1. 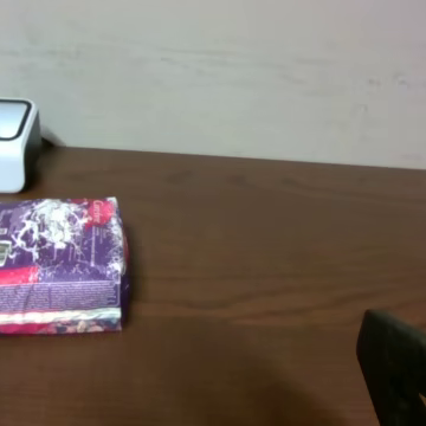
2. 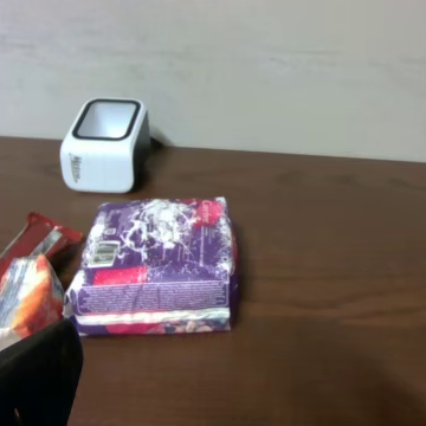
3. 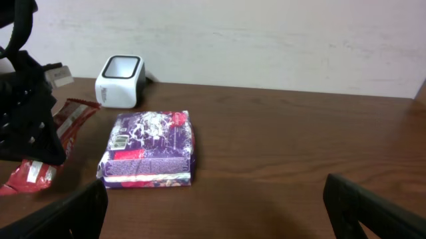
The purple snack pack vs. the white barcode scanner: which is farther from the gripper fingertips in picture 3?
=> white barcode scanner
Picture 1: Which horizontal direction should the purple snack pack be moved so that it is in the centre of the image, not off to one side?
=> right
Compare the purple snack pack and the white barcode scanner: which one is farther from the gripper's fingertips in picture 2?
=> white barcode scanner
